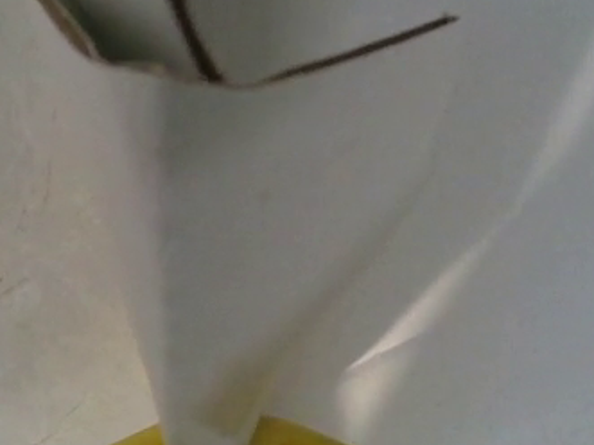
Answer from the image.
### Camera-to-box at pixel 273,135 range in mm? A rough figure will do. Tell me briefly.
About 135 millimetres.

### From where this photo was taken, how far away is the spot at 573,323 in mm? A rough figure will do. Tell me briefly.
Estimated at 159 millimetres.

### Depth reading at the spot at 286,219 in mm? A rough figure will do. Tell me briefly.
The camera is 136 millimetres from the spot at 286,219.

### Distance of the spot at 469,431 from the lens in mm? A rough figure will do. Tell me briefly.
I'd estimate 154 millimetres.

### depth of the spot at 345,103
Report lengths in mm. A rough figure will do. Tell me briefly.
Depth: 141 millimetres.

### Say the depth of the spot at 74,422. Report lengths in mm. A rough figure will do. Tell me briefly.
About 137 millimetres.

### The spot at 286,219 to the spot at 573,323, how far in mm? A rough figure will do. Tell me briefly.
It's about 70 millimetres.

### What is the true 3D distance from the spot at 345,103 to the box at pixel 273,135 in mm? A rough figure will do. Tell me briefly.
Roughly 17 millimetres.

